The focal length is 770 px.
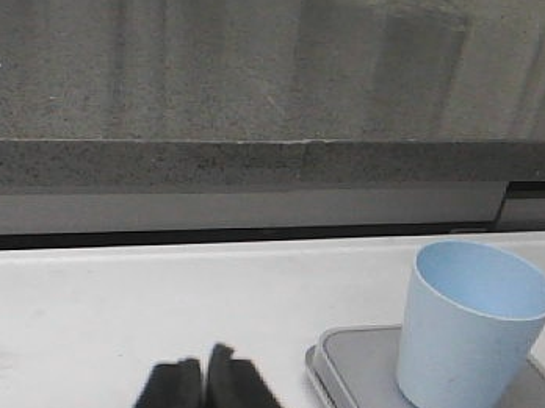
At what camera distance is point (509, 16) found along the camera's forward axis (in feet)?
3.813

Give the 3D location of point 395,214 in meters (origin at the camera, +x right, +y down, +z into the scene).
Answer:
(0.111, 0.010, 0.713)

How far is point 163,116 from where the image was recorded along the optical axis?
0.624m

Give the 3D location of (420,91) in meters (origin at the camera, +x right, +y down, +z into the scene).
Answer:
(0.146, -0.111, 0.787)

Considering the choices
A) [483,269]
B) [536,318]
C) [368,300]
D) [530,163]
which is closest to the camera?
[536,318]

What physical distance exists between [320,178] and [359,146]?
41mm

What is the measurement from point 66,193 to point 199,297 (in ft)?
0.434

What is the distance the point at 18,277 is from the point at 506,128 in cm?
45.0

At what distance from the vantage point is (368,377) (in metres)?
0.468

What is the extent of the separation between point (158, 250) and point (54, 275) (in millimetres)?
93

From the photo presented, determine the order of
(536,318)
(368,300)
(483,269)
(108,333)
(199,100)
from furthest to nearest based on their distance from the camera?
(199,100)
(368,300)
(108,333)
(483,269)
(536,318)

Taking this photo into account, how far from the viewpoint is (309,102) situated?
70.9cm

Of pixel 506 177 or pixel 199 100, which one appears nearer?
pixel 199 100

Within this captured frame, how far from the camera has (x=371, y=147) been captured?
25.42 inches

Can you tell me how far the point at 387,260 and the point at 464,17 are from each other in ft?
1.866

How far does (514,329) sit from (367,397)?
3.82 inches

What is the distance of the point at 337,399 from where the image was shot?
18.14 inches

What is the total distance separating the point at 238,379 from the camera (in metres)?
0.114

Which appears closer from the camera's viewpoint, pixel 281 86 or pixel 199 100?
pixel 199 100

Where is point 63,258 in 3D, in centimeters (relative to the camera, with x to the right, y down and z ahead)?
(-16.4, 4.3, 59.1)

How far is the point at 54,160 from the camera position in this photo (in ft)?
1.827

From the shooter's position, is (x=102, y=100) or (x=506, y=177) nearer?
(x=102, y=100)

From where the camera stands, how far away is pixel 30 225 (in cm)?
59.2
